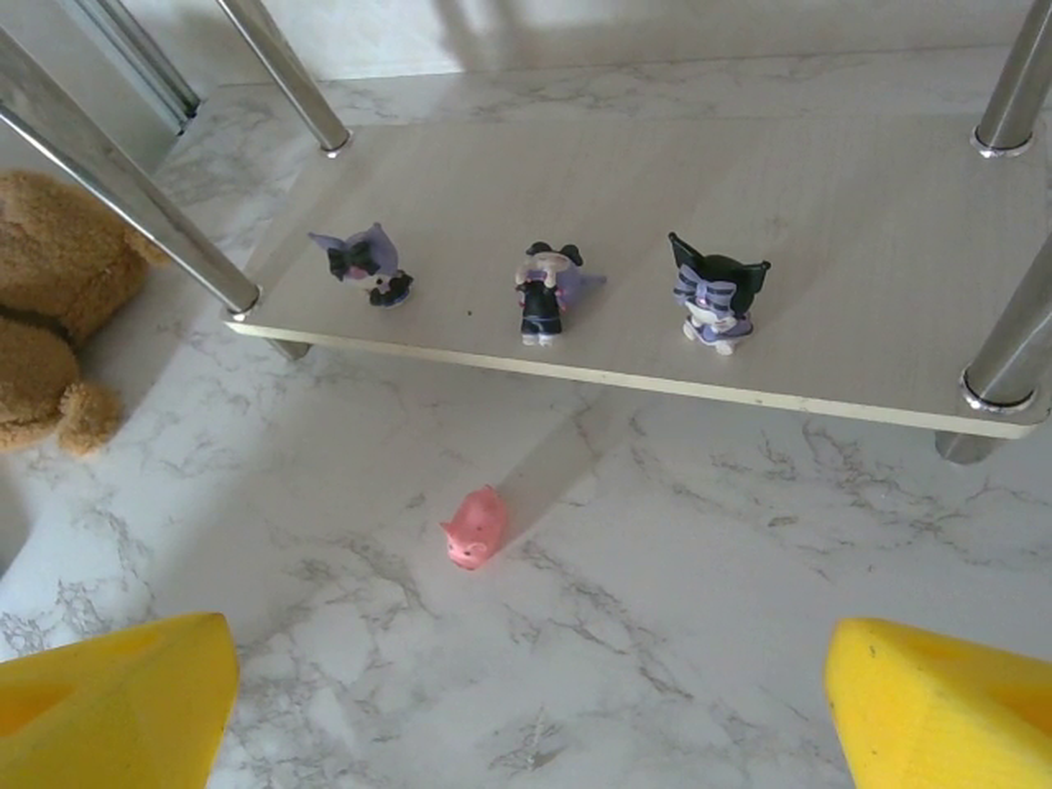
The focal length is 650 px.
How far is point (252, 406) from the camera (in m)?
0.51
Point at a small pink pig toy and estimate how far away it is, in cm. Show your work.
Position in the image: (477, 526)
Edges: (449, 555), (502, 502)
Span in pixels = sqrt((502 - 449)^2 + (555 - 502)^2) = 75 px
Actual span ≈ 4.4 cm
Depth = focal length * actual span / span in pixels = 650 * 4.4 / 75 = 38.1 cm
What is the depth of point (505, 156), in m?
0.46
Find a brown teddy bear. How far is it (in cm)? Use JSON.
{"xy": [74, 262], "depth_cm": 53.9}
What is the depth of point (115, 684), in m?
0.07
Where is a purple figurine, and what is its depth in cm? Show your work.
Position in the image: (364, 262)
Edges: (337, 279), (393, 246)
Span in pixels = sqrt((393 - 337)^2 + (279 - 246)^2) = 65 px
Actual span ≈ 4.0 cm
Depth = focal length * actual span / span in pixels = 650 * 4.0 / 65 = 40.0 cm
